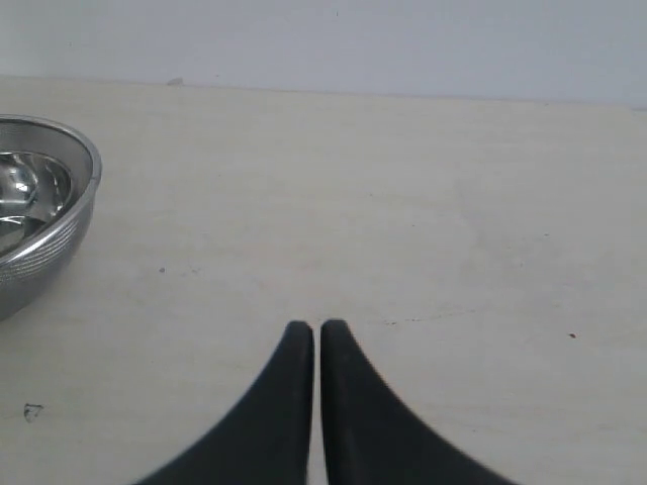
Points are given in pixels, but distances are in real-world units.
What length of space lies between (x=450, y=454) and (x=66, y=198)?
34.7cm

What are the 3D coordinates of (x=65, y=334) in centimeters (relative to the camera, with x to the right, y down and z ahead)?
(-15.9, 7.1, 31.2)

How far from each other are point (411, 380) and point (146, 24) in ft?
1.750

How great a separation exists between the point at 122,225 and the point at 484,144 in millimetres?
374

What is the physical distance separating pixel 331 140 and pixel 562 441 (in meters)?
0.358

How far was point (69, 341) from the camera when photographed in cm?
30.9

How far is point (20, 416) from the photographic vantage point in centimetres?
26.7

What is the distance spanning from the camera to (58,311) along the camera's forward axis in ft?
1.075

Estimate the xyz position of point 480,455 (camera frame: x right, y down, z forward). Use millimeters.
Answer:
(82, 121, 259)

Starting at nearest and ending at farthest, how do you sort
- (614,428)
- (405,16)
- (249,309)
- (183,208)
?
(614,428)
(249,309)
(183,208)
(405,16)

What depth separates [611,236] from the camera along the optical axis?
415mm

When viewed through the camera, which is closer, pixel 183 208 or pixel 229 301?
pixel 229 301

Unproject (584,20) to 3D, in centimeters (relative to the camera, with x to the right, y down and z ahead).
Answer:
(30.4, -23.1, 58.1)

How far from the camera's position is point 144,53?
2.085ft

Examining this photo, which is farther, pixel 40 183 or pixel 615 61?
pixel 615 61

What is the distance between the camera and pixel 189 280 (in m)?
0.356

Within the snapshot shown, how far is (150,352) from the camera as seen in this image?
304mm

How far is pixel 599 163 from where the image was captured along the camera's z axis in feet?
1.697

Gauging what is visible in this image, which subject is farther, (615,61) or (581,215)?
(615,61)

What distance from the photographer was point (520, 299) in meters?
0.353

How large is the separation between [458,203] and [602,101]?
33.2 cm

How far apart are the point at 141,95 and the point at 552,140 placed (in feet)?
1.586

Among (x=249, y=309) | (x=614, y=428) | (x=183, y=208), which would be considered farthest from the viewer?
(x=183, y=208)
